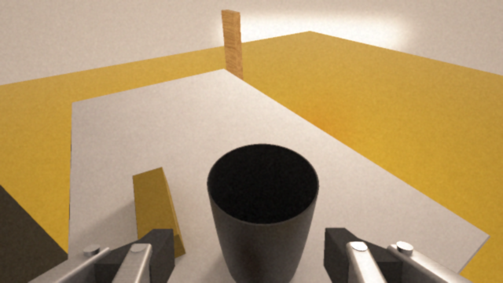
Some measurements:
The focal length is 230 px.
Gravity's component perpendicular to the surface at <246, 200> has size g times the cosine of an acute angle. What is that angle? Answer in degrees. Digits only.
87

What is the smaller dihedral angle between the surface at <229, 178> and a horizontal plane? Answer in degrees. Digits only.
89

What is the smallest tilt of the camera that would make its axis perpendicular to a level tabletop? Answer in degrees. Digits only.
53

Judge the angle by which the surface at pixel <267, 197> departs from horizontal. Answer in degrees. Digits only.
87

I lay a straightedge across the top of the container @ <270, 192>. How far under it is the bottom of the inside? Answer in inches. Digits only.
5.7

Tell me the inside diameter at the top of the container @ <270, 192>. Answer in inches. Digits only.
4.2

